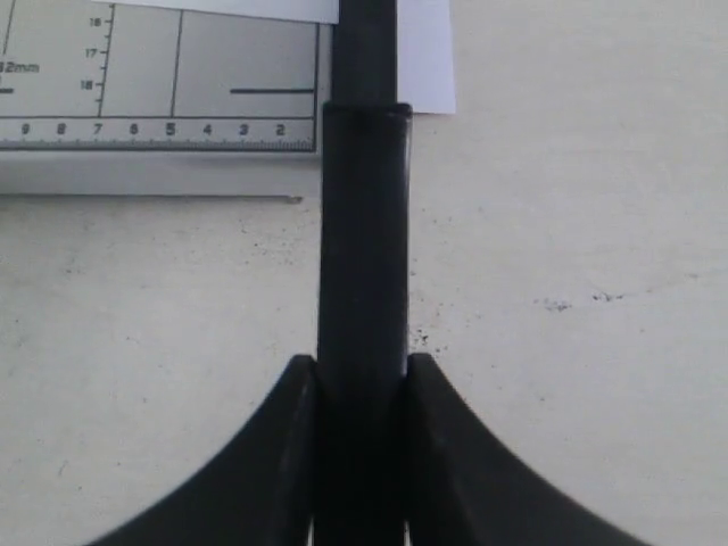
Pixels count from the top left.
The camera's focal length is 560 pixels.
Prompt: how far away is the spot at column 150, row 300 from the camera in this shot
No need to be exact. Spell it out.
Response: Eighteen centimetres

Prompt: The spot at column 549, row 452: more than 42 centimetres from the lens or not?
Response: No

Prompt: Tell me which of the spot at column 361, row 402 and the spot at column 233, row 32 sits nearer to the lens.
Response: The spot at column 361, row 402

Prompt: How far into the scene is the spot at column 573, row 323, counting from the camera? No need to be exact. Spell it out.
Response: Eighteen centimetres

Prompt: What's the as-the-crow-flies distance from the spot at column 573, row 323 to the spot at column 233, row 32? No need to be exact. Spell it out.
Response: Fourteen centimetres

Prompt: What distance is the spot at column 84, row 443 from the camera at? No need to be exact. Spell it out.
Response: Seventeen centimetres

